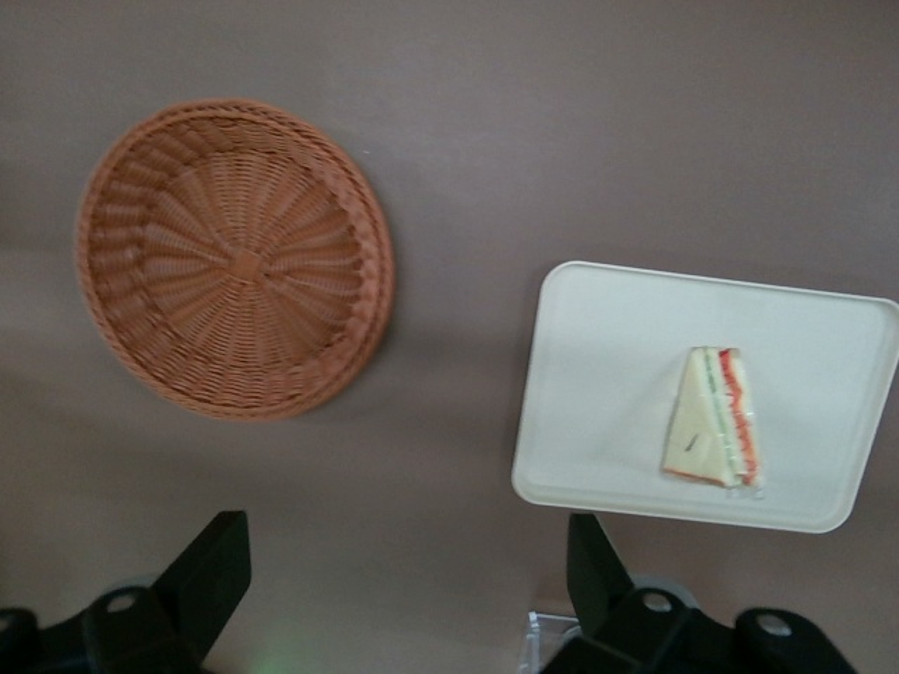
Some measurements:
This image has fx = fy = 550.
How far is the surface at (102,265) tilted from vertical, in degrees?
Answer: 31
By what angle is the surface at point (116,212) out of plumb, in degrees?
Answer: 32
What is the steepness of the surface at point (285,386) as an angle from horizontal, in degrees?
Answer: 53
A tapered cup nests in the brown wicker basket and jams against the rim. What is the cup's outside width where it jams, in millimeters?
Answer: 274
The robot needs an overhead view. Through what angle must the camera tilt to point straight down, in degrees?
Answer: 12
